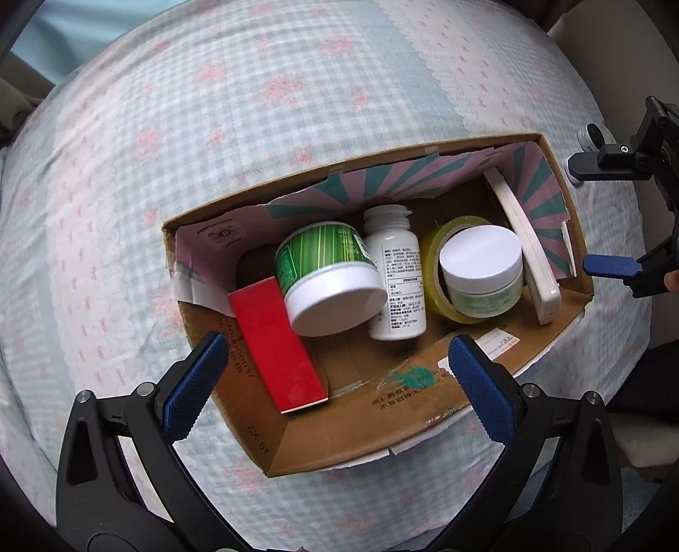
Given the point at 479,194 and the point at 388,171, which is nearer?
the point at 388,171

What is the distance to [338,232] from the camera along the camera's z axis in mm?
172

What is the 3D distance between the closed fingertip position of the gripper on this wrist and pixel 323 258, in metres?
0.05

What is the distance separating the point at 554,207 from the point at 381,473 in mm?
305

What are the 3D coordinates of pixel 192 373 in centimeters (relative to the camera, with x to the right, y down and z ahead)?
(-5.2, 3.8, 7.6)

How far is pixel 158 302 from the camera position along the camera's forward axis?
0.19 metres

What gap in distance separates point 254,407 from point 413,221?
0.21 m

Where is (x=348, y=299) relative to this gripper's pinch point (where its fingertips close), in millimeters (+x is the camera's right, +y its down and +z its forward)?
(6, -14, 33)

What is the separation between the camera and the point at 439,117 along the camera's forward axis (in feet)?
0.82

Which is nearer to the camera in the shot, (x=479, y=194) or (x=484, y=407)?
(x=484, y=407)

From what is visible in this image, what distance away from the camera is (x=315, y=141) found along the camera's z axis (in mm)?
224

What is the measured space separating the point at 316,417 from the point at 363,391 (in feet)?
0.14

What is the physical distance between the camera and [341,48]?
0.799ft

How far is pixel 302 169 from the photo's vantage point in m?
0.22

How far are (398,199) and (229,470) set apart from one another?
30.6 centimetres

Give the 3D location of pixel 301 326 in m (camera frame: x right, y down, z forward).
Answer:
(-0.026, 0.040, 0.171)

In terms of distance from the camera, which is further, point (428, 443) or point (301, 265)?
point (428, 443)

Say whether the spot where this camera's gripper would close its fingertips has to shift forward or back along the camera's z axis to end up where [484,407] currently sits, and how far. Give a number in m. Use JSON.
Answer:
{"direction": "back", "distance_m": 0.058}

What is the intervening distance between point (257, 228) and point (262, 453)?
0.15 meters

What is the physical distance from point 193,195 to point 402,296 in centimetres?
19.9

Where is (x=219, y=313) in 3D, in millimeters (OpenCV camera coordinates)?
(-83, 33, 164)

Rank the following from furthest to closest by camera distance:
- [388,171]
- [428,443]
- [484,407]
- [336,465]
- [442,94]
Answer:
[442,94] → [428,443] → [388,171] → [336,465] → [484,407]

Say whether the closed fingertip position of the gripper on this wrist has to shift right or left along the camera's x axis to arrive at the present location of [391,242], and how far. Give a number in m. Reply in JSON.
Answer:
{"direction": "right", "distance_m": 0.038}

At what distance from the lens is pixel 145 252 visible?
19.4 cm

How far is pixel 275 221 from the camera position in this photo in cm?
17.3

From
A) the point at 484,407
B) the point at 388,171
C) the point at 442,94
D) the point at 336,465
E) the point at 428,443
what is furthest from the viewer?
the point at 442,94

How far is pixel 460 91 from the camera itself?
26.6 centimetres
